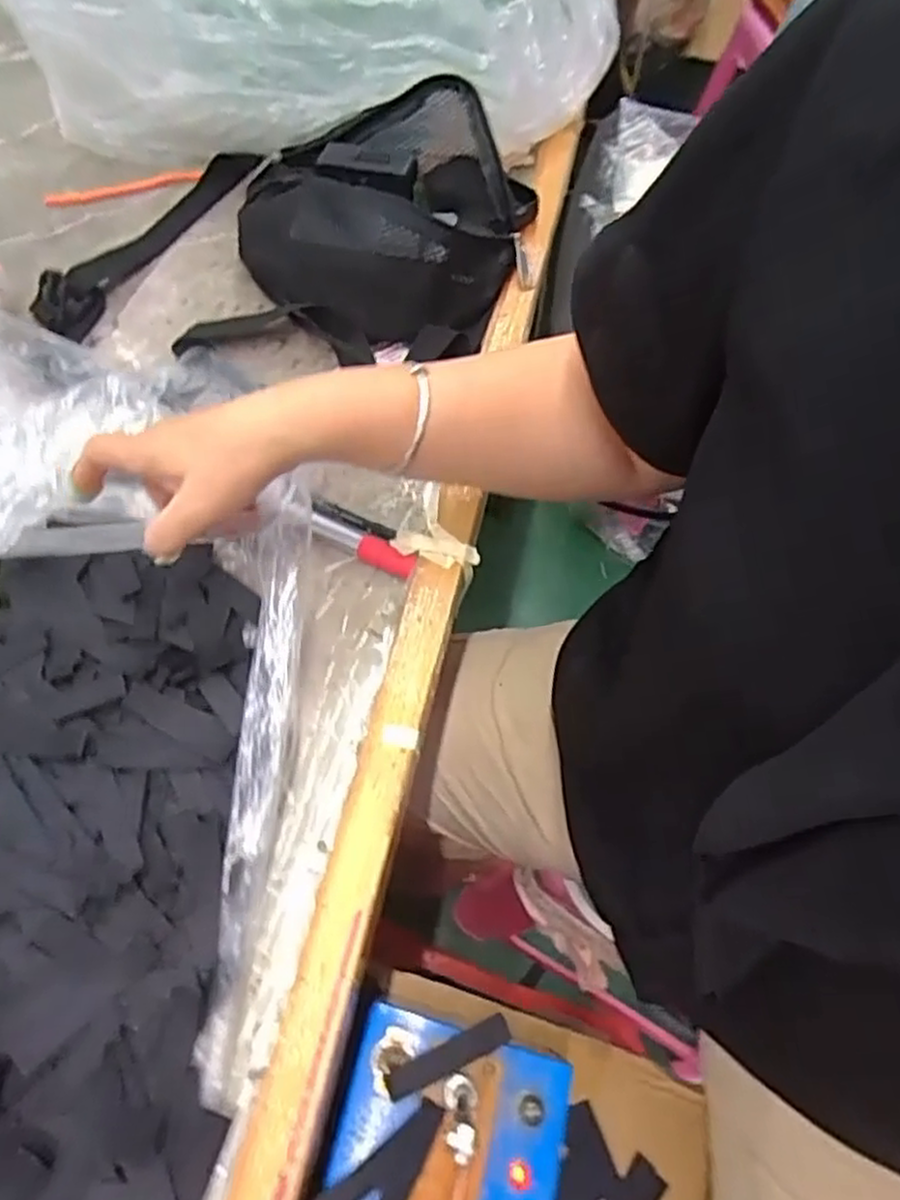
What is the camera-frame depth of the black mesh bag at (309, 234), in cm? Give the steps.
Edges: (36, 321), (499, 154)
Real size across the line of sight: about 39.4 cm
Size in pixels = sqrt((499 - 36)^2 + (321 - 154)^2) = 492 px
Focal length: about 730 px
Distance from the camera = focal length * real size / size in pixels = 730 * 39.4 / 492 = 58.5 cm
